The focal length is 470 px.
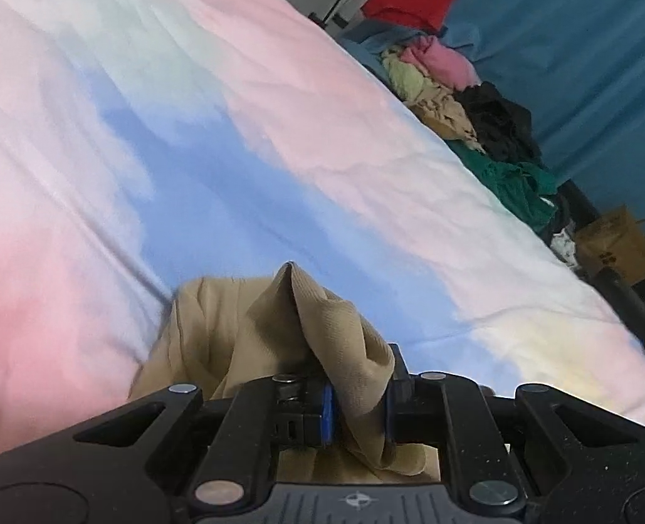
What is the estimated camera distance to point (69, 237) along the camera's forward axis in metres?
0.19

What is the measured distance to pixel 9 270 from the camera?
6.37 inches

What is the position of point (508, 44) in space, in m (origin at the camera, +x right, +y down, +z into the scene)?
(0.626, -0.740, 1.371)

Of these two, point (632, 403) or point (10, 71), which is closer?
point (10, 71)

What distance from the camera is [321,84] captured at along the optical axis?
473 millimetres

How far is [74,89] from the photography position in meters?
0.24

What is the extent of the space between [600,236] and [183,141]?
169.2 cm

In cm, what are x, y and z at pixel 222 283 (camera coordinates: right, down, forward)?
(-4.6, 1.0, 21.2)

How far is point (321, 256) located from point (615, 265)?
1606mm

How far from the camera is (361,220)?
379 millimetres

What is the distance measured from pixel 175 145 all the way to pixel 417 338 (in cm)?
21.5

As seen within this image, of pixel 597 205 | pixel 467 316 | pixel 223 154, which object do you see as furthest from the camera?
pixel 597 205

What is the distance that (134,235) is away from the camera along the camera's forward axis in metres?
0.22

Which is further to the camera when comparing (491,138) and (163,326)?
(491,138)

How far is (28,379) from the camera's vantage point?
0.15 meters

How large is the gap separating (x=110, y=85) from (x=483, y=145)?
1187mm

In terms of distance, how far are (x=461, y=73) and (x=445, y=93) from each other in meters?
0.11

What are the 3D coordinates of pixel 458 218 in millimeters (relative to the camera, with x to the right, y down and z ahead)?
(159, -51, 527)

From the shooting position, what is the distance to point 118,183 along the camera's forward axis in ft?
0.74

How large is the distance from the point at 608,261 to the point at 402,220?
1.46 m

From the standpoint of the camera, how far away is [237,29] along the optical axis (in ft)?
1.35

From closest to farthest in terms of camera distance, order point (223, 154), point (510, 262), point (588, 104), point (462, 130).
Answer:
point (223, 154) < point (510, 262) < point (462, 130) < point (588, 104)
